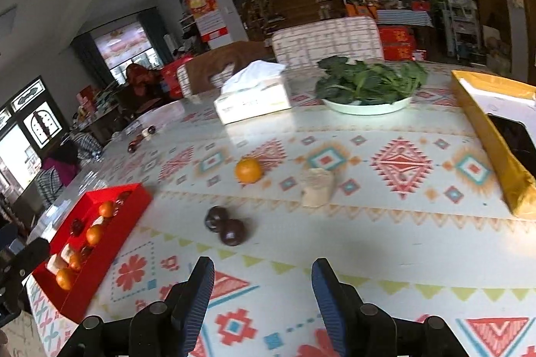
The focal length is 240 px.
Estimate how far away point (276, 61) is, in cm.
83.7
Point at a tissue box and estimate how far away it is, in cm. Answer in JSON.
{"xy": [268, 95], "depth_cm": 40.5}
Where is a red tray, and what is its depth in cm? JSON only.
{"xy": [72, 303], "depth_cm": 21.1}
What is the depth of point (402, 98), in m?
0.284
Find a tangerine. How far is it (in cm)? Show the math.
Pixel: (249, 170)
Edges: (244, 157), (252, 183)
Apparent size = √((252 - 244)² + (183 - 157)²) = 27 px
Physical size ≈ 3.2 cm
Depth = focal length · physical size / apparent size = 240 · 3.2 / 27 = 28.4 cm
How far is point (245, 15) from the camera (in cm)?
262.6
